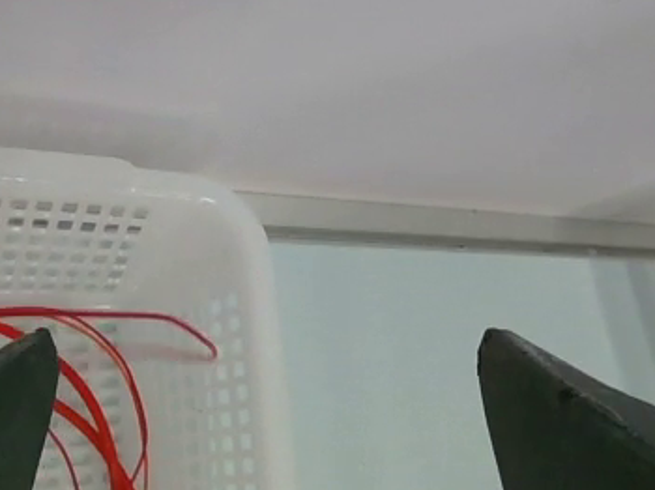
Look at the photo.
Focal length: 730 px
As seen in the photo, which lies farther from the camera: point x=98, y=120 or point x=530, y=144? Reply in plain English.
Ranking point x=98, y=120 and point x=530, y=144 by depth, the farther comes out as point x=530, y=144.
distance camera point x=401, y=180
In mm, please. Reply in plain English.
Point x=401, y=180 is at a depth of 462 millimetres.
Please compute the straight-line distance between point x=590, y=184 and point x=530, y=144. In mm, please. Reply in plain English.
Going straight from point x=590, y=184 to point x=530, y=144 covers 103 millimetres.
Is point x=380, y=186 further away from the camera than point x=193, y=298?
Yes
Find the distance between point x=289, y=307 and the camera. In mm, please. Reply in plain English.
The depth at point x=289, y=307 is 439 millimetres.
